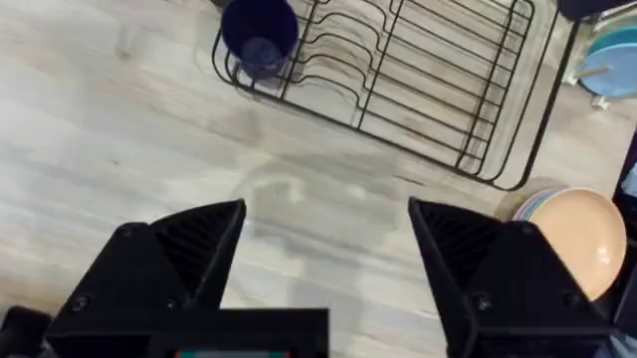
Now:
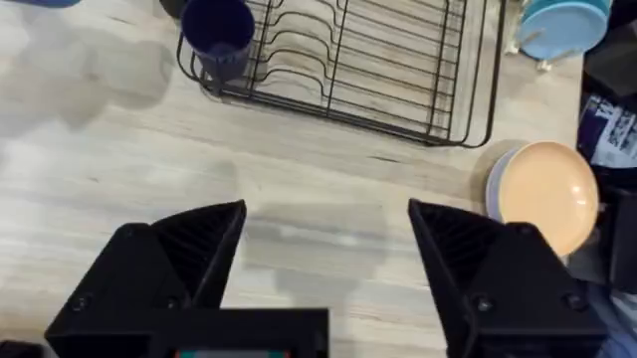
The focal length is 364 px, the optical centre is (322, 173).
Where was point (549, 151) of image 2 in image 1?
[587, 199]
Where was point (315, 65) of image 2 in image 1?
[354, 72]
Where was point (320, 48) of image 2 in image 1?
[364, 55]
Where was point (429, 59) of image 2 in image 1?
[477, 79]
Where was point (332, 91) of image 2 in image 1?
[368, 103]
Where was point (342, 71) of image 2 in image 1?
[382, 82]
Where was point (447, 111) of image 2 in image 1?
[485, 140]
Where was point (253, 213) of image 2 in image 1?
[265, 218]
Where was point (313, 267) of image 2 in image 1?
[318, 278]
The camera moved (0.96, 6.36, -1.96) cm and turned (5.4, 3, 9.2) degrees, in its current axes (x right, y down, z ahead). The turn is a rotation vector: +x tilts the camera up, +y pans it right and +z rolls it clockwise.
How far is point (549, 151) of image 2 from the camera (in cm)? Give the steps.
In image 1: (587, 199)
Lens distortion: small
Corrected for the turn = (587, 199) rotated by (-5.4, -3, -9.2) degrees = (564, 192)
Parallax in y = 192 − 151 = 41 px
Pixels from centre = 192 − 173 = 19 px
Depth = (focal length × move down − pixels from centre × move ahead) ÷ parallax = (364 × 6.36 − 19 × (-1.96)) ÷ 41 = (2315.04 − (-37.24)) ÷ 41 = 2352.28 ÷ 41 = 57.4 cm
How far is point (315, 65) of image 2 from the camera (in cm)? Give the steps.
In image 1: (354, 72)
Lens distortion: small
Corrected for the turn = (354, 72) rotated by (-5.4, -3, -9.2) degrees = (321, 106)
Parallax in y = 106 − 65 = 41 px
Pixels from centre = 106 − 173 = -67 px
Depth = (focal length × move down − pixels from centre × move ahead) ÷ parallax = (364 × 6.36 − (-67) × (-1.96)) ÷ 41 = (2315.04 − 131.32) ÷ 41 = 2183.72 ÷ 41 = 53.3 cm
